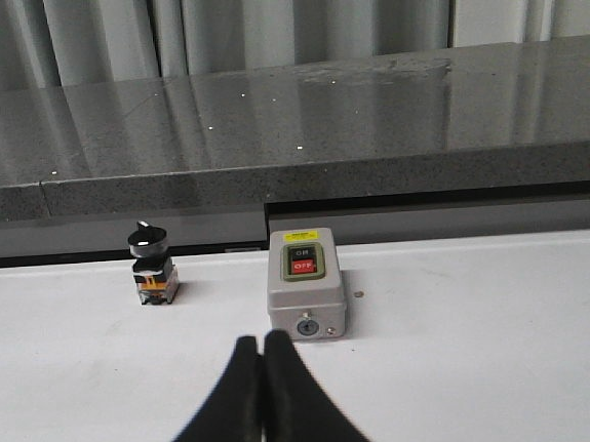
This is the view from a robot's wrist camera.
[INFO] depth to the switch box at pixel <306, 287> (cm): 37.4
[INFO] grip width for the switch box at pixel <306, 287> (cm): 5.5
